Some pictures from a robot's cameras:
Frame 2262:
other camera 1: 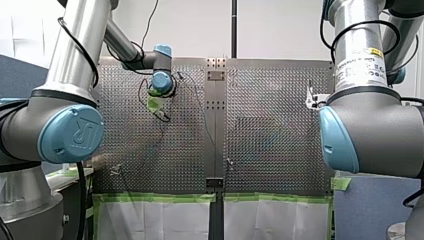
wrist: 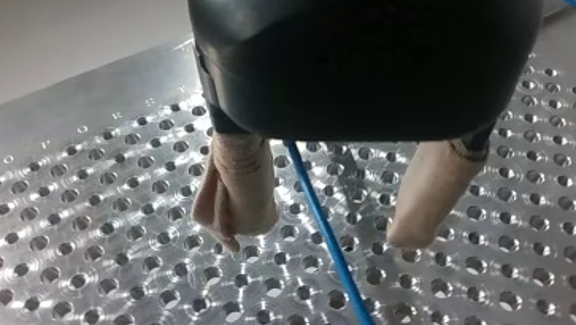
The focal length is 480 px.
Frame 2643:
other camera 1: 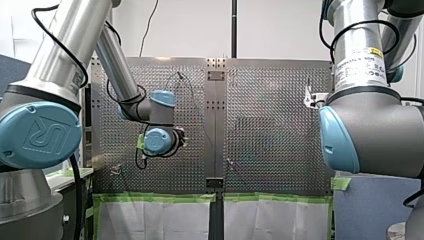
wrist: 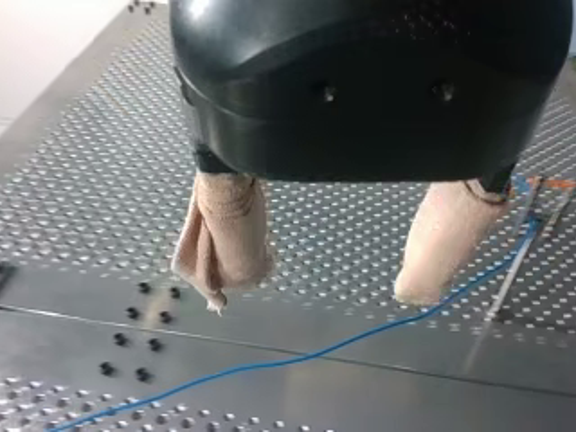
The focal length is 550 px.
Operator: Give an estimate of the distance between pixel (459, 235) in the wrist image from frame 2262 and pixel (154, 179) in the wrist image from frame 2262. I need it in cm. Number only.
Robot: 15.4
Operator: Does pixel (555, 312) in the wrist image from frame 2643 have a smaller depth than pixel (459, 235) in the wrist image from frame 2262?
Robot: No
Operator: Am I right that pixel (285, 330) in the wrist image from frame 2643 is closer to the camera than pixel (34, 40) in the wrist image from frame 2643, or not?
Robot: Yes
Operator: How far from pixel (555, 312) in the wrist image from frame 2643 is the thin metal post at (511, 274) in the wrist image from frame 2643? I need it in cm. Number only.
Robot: 8.6
